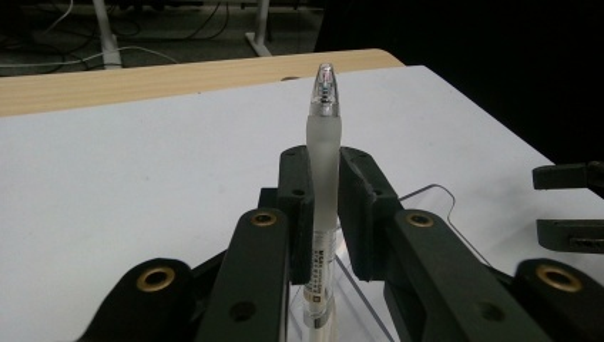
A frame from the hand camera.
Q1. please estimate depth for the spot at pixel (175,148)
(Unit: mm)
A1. 294 mm

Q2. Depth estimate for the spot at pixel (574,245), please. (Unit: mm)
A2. 225 mm

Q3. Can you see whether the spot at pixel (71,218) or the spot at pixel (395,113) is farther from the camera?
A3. the spot at pixel (395,113)

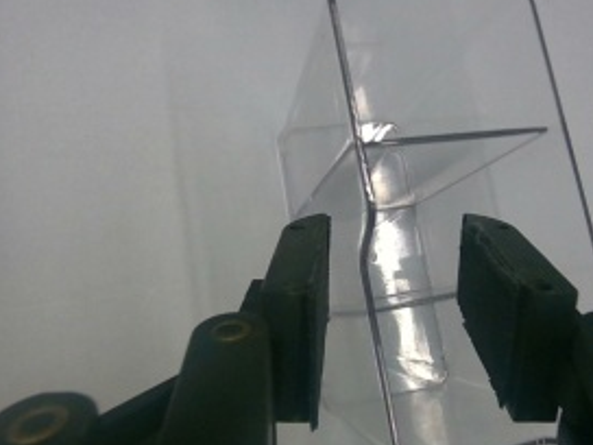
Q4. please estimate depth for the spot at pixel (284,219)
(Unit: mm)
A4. 210 mm

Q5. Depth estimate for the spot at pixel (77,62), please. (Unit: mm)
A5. 210 mm

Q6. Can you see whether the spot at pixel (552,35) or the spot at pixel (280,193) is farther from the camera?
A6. the spot at pixel (552,35)

